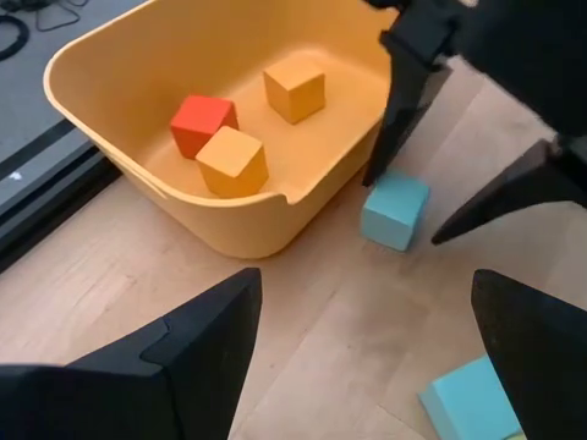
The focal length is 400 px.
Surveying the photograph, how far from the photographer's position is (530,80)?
106mm

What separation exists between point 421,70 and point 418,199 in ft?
0.234

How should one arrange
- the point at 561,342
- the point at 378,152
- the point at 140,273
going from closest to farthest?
1. the point at 561,342
2. the point at 378,152
3. the point at 140,273

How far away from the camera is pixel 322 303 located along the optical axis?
21.3 cm

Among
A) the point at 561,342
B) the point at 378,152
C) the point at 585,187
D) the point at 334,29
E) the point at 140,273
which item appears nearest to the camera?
the point at 561,342

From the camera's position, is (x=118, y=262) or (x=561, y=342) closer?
(x=561, y=342)

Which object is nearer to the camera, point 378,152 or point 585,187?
point 585,187

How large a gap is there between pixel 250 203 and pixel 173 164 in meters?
0.130

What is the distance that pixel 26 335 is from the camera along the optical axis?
0.706ft

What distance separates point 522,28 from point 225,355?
0.110 meters

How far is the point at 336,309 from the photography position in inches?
8.29

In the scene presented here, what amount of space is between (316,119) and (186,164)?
0.307ft

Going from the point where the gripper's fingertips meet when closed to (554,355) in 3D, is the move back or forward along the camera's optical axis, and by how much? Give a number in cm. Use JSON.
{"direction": "back", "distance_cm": 3.9}

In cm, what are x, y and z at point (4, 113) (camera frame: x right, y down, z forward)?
(-111.5, -41.4, 164.1)

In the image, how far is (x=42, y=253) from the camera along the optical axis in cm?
24.1

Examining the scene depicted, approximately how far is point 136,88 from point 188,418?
0.222 m

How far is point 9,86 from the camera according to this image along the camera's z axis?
1731 mm

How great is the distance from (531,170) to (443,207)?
0.086 metres

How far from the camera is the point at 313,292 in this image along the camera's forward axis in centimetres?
21.7

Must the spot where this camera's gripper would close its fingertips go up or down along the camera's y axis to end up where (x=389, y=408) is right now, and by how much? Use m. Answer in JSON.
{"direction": "down", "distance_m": 0.069}

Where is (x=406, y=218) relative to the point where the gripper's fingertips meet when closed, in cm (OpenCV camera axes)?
(3.8, -2.1, 9.4)

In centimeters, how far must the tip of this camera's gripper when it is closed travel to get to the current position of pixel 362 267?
11.6

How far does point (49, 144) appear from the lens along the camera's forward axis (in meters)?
1.528

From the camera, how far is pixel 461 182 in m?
0.249

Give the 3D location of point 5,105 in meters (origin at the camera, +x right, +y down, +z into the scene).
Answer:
(-1.125, -0.449, 1.663)

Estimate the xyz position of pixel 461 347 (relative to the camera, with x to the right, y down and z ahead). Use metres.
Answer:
(0.086, 0.065, 0.194)

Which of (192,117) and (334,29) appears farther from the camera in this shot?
(334,29)
